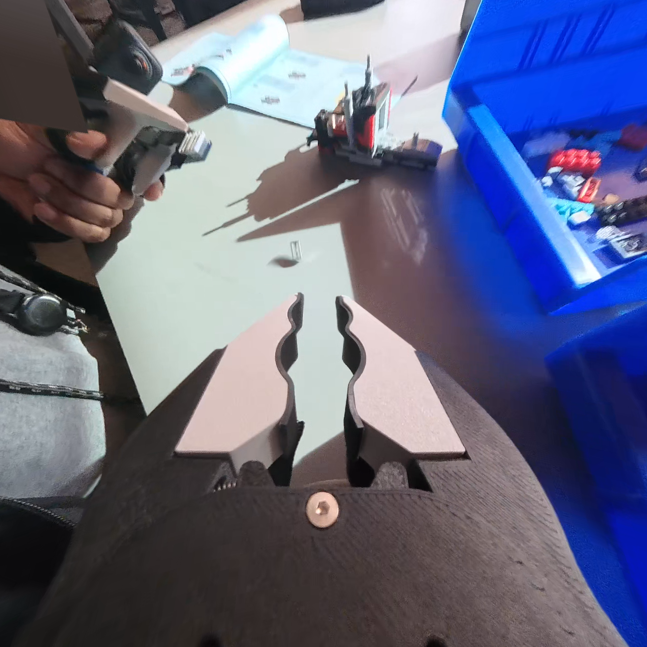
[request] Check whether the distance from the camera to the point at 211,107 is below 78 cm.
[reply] yes
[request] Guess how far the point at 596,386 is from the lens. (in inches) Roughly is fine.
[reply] 5 in
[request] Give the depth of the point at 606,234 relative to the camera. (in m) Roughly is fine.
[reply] 0.20 m
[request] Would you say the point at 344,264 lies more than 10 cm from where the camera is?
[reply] yes
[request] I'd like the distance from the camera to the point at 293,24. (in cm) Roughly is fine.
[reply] 41 cm
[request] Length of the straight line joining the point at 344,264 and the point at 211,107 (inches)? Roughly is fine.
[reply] 12 in
